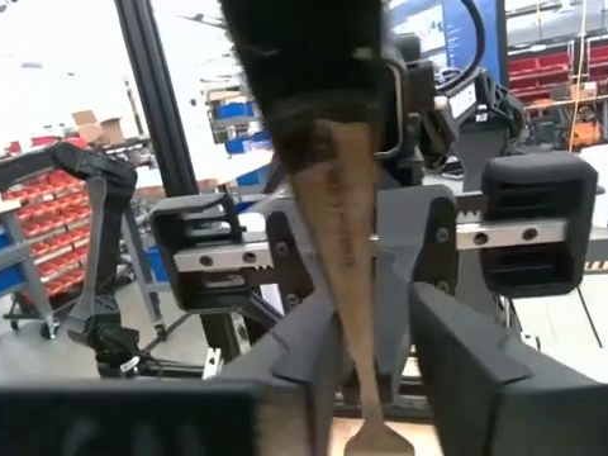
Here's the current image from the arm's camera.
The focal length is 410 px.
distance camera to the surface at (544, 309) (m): 2.2
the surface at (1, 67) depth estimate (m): 4.0
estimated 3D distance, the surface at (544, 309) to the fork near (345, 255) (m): 2.6
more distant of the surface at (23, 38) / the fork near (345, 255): surface at (23, 38)
